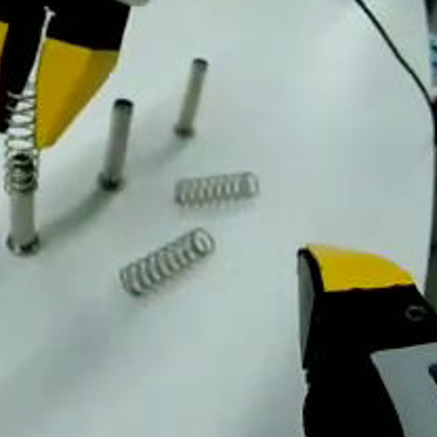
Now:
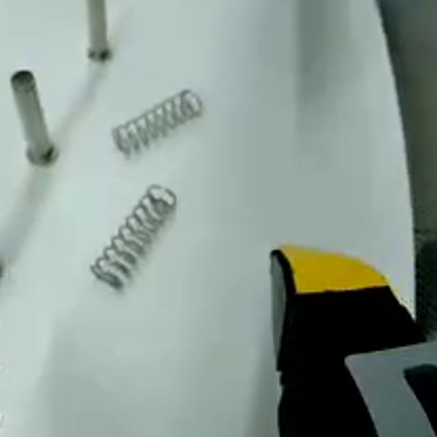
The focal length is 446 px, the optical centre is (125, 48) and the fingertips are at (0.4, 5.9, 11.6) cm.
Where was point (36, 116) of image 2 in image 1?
[122, 142]
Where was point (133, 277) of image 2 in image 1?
[157, 292]
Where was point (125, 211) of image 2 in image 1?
[166, 238]
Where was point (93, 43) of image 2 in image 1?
[181, 119]
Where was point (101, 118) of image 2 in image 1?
[169, 174]
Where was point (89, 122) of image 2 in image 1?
[157, 175]
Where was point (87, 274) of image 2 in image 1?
[115, 276]
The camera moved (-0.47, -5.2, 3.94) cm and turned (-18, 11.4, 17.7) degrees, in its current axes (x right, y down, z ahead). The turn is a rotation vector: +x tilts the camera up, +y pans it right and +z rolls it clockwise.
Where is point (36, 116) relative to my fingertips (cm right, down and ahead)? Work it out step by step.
Match in image 1: (122, 142)
Lens distortion: small
Corrected for the turn = (122, 142) rotated by (18, -11.4, -17.7) degrees = (41, 13)
Disparity in y = 13 - 116 = -103 px
Pixels from centre = 13 - 48 = -35 px
Depth = (focal length · move down - pixels from centre · move ahead) / disparity = (446 · (-5.2) - (-35) · 3.94) / (-103) = (-2319.2 - (-137.9)) / (-103) = -2181.3 / (-103) = 21.2 cm
Right of the camera = (x - centre x) · depth / focal length = (36 - 125) · 21.2 / 446 = -4.2 cm
Down from the camera = (y - centre y) · depth / focal length = (116 - 48) · 21.2 / 446 = 3.2 cm
Offset = (right, down, depth) - fingertips = (-4.2, 3.2, 21.2) - (0.4, 5.9, 11.6) = (-4.6, -2.7, 9.6) cm
Would the fingertips close on that exact spot? no
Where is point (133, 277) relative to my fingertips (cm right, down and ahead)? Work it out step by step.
Match in image 1: (157, 292)
Lens distortion: large, but it mostly cancels out here
Corrected for the turn = (157, 292) rotated by (18, -11.4, -17.7) degrees = (115, 127)
Disparity in y = 127 - 277 = -150 px
Pixels from centre = 127 - 48 = 79 px
Depth = (focal length · move down - pixels from centre · move ahead) / disparity = (446 · (-5.2) - 79 · 3.94) / (-150) = (-2319.2 - 311.26) / (-150) = -2630.46 / (-150) = 17.5 cm
Right of the camera ≈ 0.3 cm
Down from the camera ≈ 9.9 cm
Offset = (right, down, depth) - fingertips = (0.3, 9.9, 17.5) - (0.4, 5.9, 11.6) = (-0.1, 4.0, 5.9) cm
Would the fingertips close on that exact spot? no
